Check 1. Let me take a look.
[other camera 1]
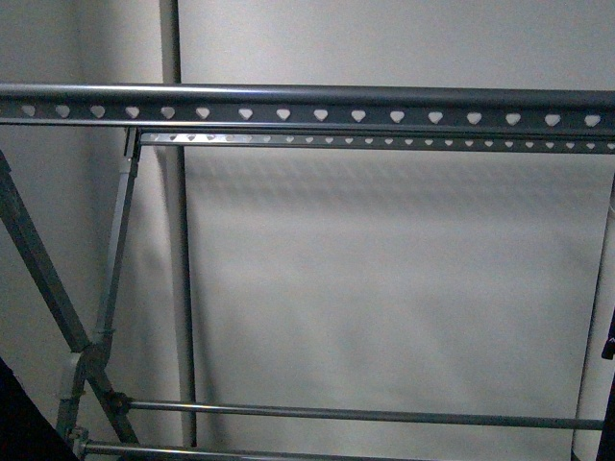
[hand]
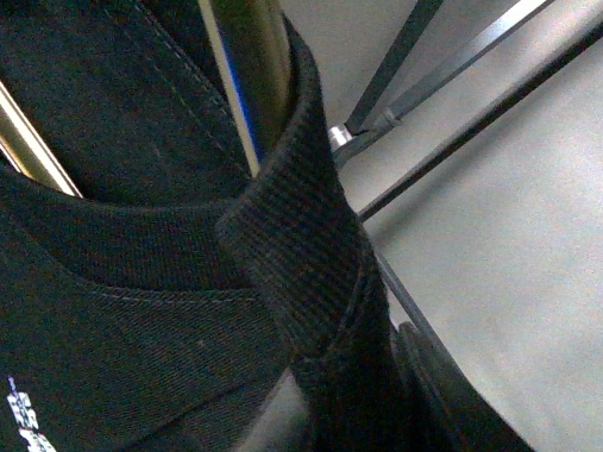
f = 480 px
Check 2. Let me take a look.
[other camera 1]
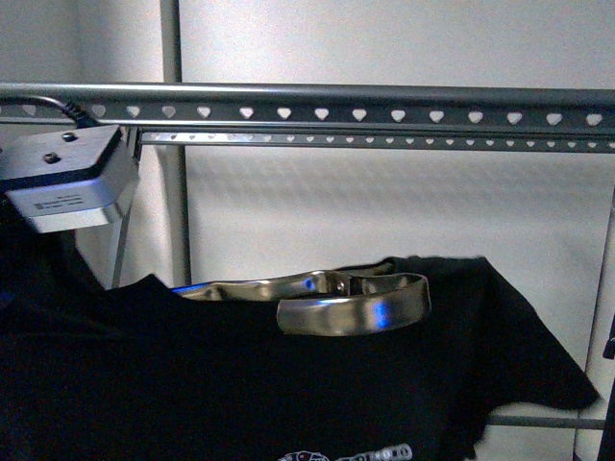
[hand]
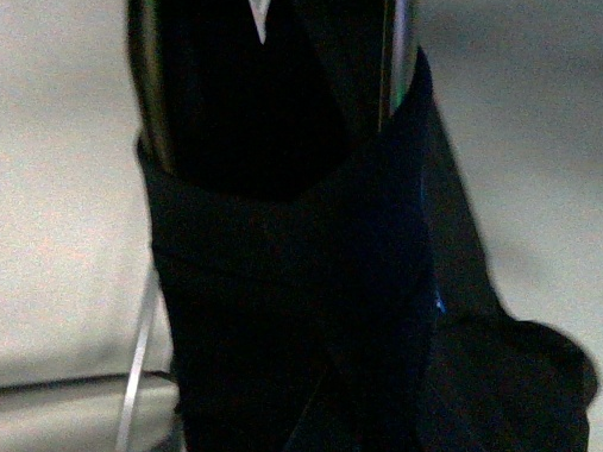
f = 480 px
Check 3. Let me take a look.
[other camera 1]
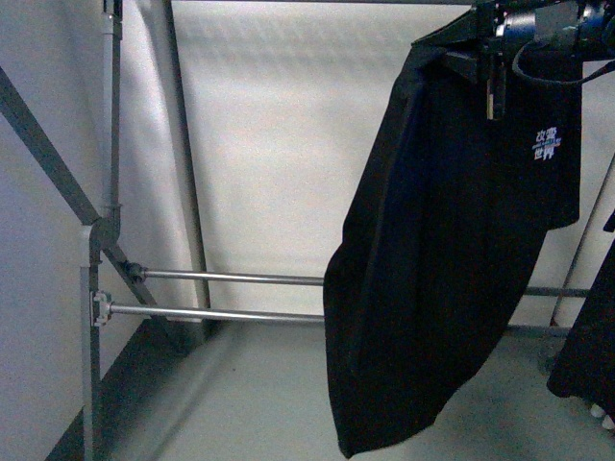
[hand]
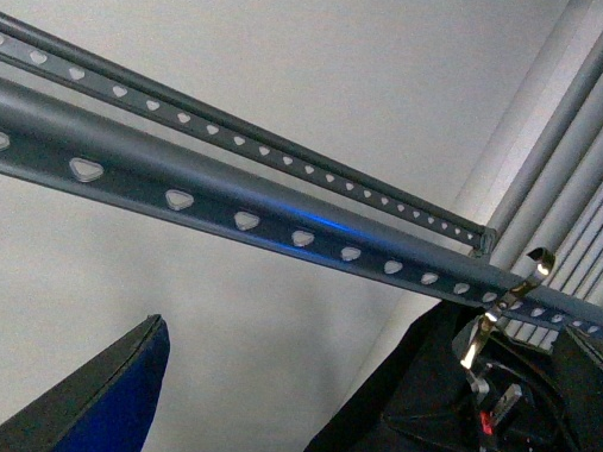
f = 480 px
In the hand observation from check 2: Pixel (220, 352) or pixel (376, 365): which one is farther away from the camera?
pixel (220, 352)
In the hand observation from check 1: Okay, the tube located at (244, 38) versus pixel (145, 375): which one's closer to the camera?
the tube located at (244, 38)
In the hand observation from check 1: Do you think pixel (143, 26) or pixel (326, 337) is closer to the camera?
pixel (326, 337)
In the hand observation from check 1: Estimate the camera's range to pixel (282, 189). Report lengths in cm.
6.4 cm
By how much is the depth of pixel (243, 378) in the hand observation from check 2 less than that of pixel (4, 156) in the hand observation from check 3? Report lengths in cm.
14.5 cm
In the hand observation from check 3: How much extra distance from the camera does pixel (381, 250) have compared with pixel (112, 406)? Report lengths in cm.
30.0 cm
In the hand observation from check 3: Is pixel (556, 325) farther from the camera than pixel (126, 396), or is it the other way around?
pixel (556, 325)
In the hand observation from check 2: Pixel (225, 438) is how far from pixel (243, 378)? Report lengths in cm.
1.7 cm
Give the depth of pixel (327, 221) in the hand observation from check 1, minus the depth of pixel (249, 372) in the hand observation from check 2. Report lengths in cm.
-5.0 cm
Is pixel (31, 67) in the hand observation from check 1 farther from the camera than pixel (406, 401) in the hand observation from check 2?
yes
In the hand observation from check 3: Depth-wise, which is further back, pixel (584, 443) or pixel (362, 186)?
pixel (362, 186)
